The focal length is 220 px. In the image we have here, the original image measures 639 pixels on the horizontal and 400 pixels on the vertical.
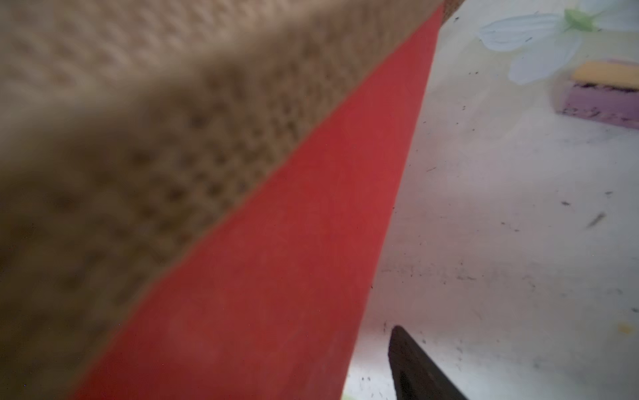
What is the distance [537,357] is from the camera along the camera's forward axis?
0.372 ft

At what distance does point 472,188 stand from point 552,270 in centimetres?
6.2

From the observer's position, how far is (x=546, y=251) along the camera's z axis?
126mm

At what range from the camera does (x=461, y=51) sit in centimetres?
21.0

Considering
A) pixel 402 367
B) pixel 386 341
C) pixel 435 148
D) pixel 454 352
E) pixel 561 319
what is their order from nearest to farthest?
pixel 402 367
pixel 561 319
pixel 454 352
pixel 386 341
pixel 435 148

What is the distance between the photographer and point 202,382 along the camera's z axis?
0.060 m

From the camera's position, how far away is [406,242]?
0.176m

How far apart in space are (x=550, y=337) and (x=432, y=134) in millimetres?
148

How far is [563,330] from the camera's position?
0.112 metres

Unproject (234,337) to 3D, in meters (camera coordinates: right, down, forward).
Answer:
(-0.022, 0.033, 0.062)

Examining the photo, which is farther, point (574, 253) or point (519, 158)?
point (519, 158)

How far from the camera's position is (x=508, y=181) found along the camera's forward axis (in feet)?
0.489

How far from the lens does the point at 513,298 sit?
0.127 meters

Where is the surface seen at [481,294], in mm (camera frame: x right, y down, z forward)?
(102, 49, 136)

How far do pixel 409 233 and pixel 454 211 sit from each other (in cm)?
3.5

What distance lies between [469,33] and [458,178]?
14.5 cm

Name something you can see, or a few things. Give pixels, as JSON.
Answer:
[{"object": "red band", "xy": [294, 242]}]

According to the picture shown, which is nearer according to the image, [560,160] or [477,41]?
[560,160]
